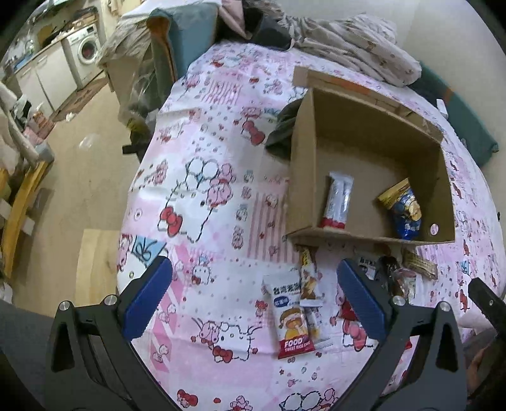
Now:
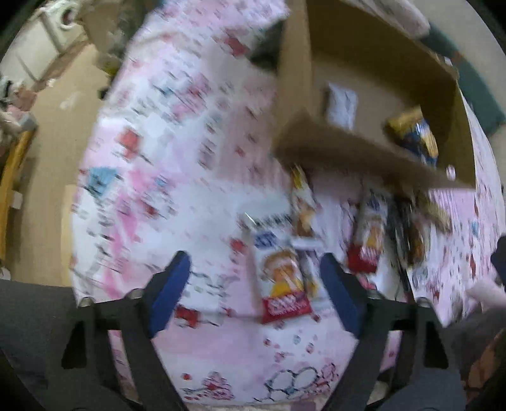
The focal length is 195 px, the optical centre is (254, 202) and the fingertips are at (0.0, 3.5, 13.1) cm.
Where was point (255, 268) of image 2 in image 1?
[274, 320]
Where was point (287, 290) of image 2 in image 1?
[297, 334]
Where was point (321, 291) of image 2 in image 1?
[322, 334]
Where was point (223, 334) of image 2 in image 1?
[249, 366]
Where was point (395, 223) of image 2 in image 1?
[381, 281]
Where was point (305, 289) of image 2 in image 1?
[310, 333]
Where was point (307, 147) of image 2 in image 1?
[311, 235]
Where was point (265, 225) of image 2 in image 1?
[281, 292]
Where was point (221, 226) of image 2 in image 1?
[249, 292]
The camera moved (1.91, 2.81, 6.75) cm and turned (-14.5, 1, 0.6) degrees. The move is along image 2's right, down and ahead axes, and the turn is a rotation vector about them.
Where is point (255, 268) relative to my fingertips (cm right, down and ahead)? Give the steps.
In image 1: (274, 320)
Lens distortion: too large to triangulate
Depth ≈ 16.0 cm
Right of the camera ≈ 0.1 cm
Down from the camera ≈ 5.6 cm
Offset = (right, down, depth) − fingertips = (0.1, 5.6, 16.0) − (0.0, 3.5, 13.1) = (0.1, 2.1, 2.9) cm
Between the fingers? no
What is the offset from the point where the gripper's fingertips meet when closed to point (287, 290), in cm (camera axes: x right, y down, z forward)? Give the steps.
In image 1: (297, 334)
Lens distortion: too large to triangulate
Depth ≈ 14.1 cm
Right of the camera ≈ 2.6 cm
Down from the camera ≈ 6.9 cm
Offset = (right, down, depth) − fingertips = (2.6, 6.9, 14.1) − (0.0, 3.5, 13.1) = (2.6, 3.4, 1.0) cm
Between the fingers? no
